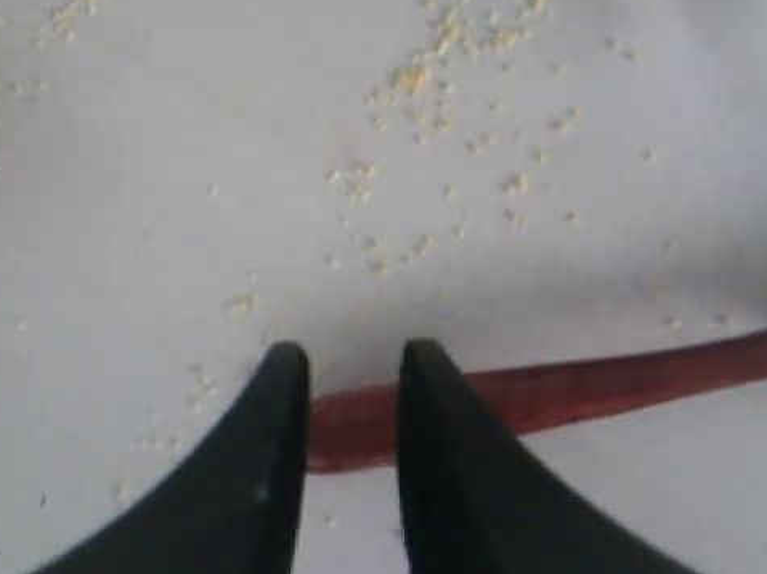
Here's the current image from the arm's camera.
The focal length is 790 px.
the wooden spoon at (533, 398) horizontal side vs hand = right
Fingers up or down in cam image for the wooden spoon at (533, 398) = down
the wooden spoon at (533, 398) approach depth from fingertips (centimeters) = 3.7
